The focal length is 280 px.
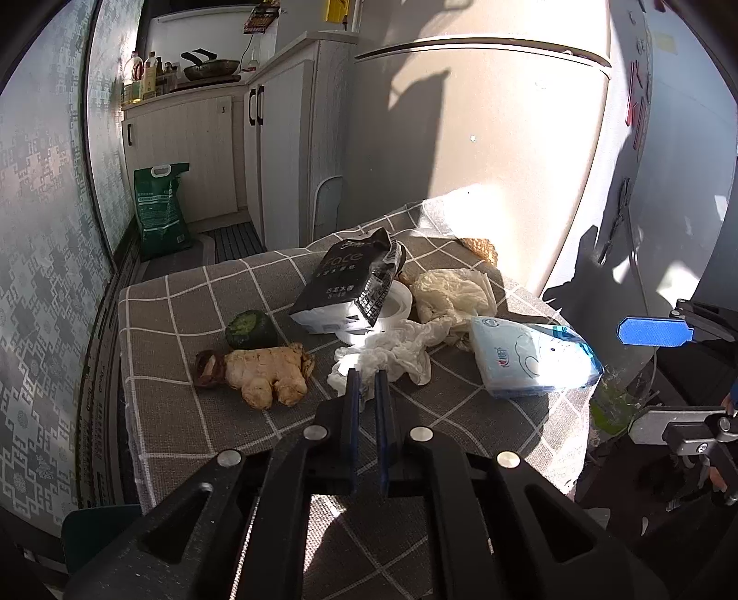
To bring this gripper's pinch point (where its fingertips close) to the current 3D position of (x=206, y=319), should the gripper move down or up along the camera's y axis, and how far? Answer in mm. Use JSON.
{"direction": "up", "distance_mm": 26}

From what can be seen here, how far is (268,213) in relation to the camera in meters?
0.83

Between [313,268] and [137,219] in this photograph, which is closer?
[313,268]

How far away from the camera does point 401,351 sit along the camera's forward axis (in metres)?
0.15

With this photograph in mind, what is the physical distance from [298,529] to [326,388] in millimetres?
100

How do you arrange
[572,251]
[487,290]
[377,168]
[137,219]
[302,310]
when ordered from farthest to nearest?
[137,219], [377,168], [572,251], [487,290], [302,310]

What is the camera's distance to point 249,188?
1.08 m

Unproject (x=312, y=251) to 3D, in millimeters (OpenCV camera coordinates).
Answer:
(-46, -46, 236)

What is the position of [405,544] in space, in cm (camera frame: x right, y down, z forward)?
(1.5, 9.1, 7.8)

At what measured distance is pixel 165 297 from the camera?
162mm

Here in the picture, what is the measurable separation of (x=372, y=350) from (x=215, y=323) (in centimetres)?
10.2

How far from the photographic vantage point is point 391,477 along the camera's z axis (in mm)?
65

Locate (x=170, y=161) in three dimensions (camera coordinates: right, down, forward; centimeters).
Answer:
(-87.7, -64.3, 92.2)

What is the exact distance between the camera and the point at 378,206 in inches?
16.36

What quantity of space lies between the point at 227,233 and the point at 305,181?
89.9 cm

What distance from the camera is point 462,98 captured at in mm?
218

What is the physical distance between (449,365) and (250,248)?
1131mm

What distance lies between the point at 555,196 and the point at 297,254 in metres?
0.22

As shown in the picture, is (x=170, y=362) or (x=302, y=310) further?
(x=302, y=310)

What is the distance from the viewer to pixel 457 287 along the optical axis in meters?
0.20

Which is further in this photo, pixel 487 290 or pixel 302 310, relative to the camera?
pixel 487 290

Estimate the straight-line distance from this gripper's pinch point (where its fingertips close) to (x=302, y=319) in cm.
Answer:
5.7

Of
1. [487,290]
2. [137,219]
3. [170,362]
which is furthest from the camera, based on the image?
[137,219]

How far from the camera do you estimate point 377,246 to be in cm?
17.8

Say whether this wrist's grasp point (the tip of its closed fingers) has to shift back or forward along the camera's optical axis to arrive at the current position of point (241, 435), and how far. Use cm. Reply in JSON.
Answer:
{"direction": "back", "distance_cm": 2.0}

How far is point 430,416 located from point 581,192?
0.699 feet

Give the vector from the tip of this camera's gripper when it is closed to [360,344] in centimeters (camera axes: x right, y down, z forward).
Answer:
(-0.3, -1.2, 3.4)
